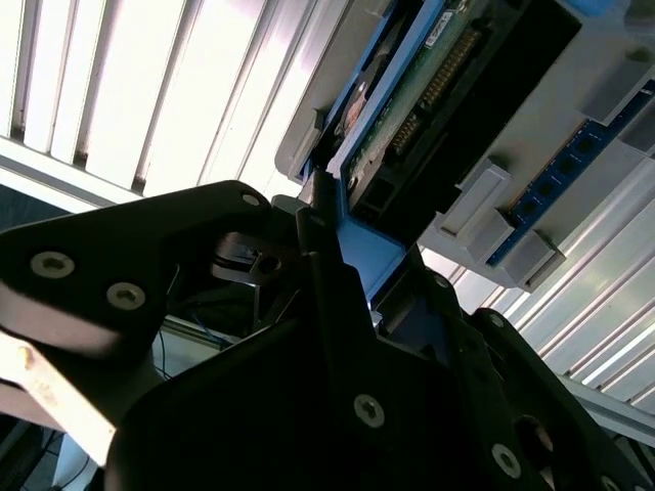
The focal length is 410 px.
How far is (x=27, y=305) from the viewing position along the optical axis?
6.1cm

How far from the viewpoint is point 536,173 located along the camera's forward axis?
0.860 feet

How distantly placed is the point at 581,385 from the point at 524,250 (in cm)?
18.3

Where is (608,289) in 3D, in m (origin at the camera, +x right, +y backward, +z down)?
(0.223, -0.317, 0.037)

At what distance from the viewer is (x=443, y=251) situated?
0.293 meters

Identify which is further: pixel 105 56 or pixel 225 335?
pixel 225 335

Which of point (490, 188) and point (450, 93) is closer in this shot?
point (450, 93)

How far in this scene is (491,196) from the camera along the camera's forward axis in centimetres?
26.2

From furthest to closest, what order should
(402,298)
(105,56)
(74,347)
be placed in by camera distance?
1. (105,56)
2. (402,298)
3. (74,347)

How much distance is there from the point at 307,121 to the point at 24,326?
20.9 centimetres

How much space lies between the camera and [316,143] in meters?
0.231

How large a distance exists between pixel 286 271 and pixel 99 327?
54mm

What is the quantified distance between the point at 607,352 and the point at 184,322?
1048 millimetres

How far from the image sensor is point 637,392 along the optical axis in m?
0.378

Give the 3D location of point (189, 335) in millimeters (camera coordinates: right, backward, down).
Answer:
(-423, -1253, 285)

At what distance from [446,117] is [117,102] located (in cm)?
22.8

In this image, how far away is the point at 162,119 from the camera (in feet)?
0.839

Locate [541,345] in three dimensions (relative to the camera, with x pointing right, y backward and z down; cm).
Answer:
(18.6, -34.7, 8.8)

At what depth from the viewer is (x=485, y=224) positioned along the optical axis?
27.9 cm

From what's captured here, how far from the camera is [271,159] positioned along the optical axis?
26.8 cm

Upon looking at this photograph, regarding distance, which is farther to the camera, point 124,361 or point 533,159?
point 533,159

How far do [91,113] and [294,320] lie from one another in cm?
24.3

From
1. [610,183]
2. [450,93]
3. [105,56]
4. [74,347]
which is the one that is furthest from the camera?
[610,183]
